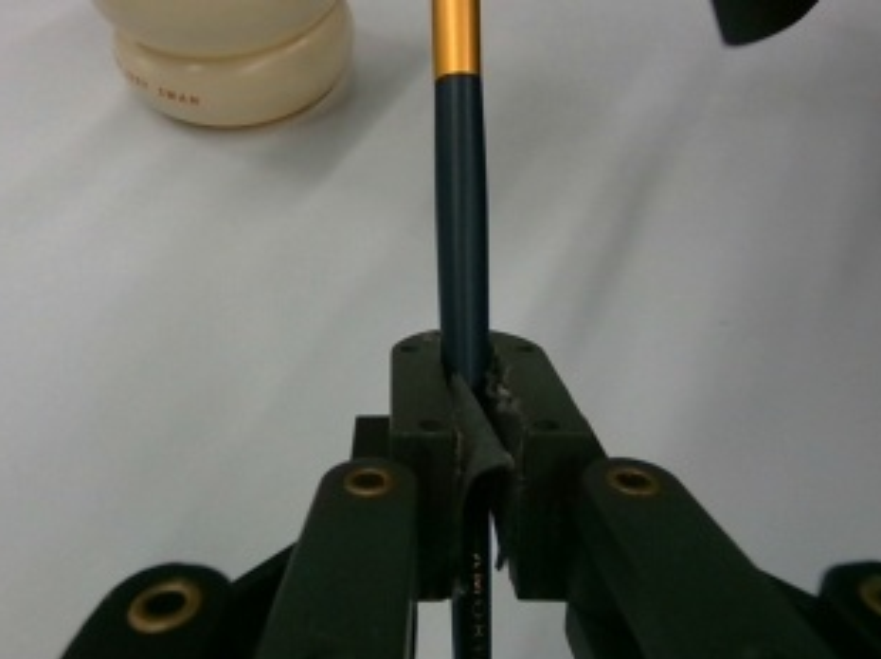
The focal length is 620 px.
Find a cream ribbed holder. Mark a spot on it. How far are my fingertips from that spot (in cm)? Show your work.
Where the fingertips would meet: at (464, 382), depth ≈ 11.4 cm
Cream ribbed holder: at (228, 63), depth ≈ 23.1 cm
Ahead = object depth − fingertip depth = 23.1 − 11.4 = 11.7 cm
Right of the fingertips ≈ -7.9 cm
Down from the fingertips ≈ -11.2 cm
Distance = √(ahead² + right² + down²) = √(11.7² + (-7.9)² + (-11.2)²) = 18.0 cm
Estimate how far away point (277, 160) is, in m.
0.251
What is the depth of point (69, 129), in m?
0.261
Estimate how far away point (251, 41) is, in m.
0.224
